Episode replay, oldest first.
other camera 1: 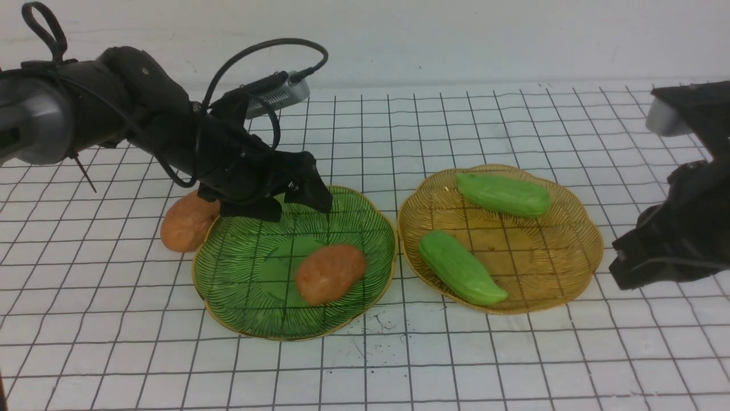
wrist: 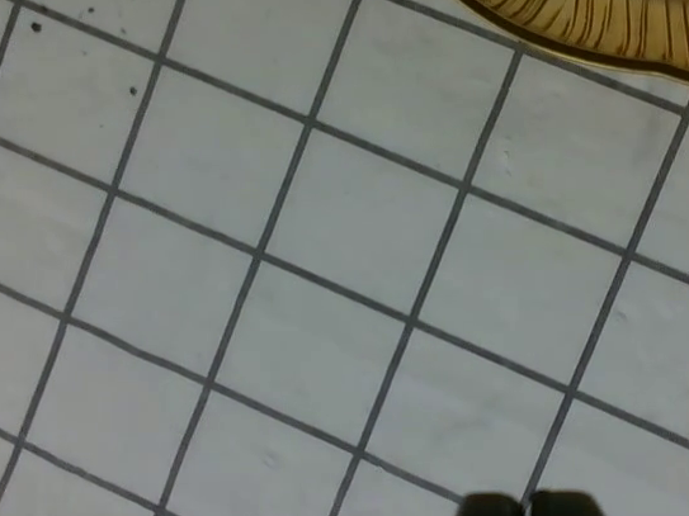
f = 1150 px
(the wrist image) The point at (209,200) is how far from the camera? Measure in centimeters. The distance from the camera to the point at (209,200) is 33.4 cm.
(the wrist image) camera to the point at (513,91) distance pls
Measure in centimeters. From the lens, the point at (513,91) is about 30.7 cm away.
